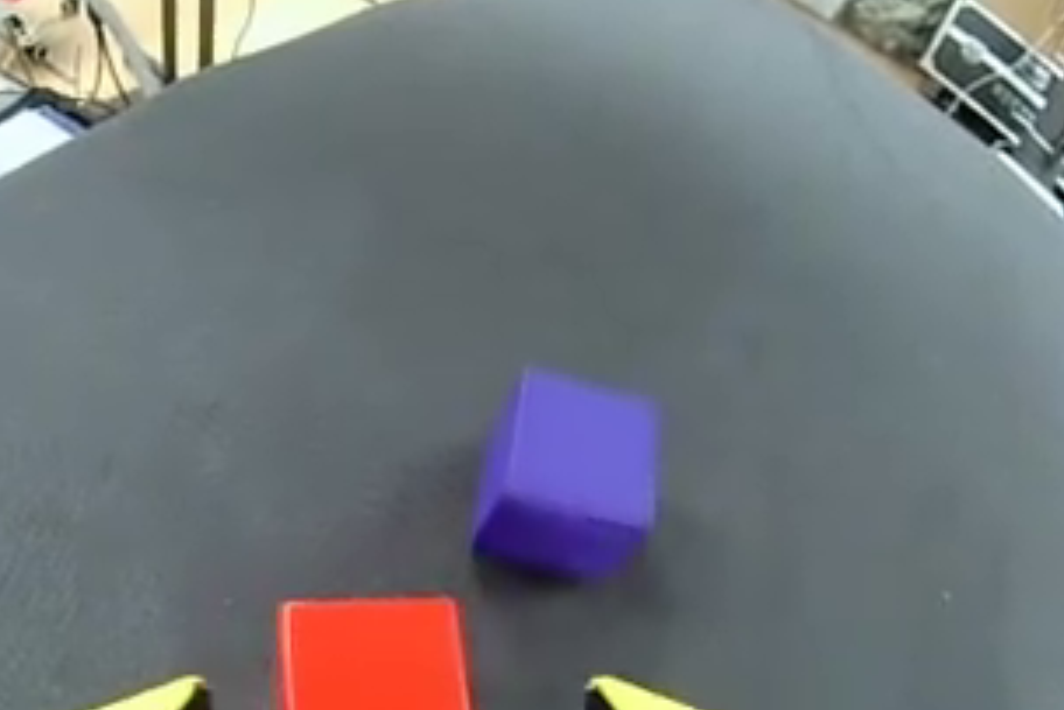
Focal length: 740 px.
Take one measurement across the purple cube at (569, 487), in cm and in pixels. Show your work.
Actual span ≈ 4.0 cm
Endpoints: (546, 573), (598, 388)
Apparent span = √((598 - 546)² + (573 - 388)²) = 192 px
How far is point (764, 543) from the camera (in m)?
0.170
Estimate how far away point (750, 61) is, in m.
0.338
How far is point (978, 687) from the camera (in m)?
0.155
